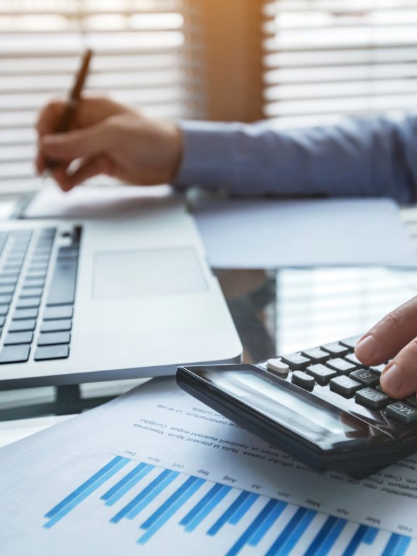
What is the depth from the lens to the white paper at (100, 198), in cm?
83.6
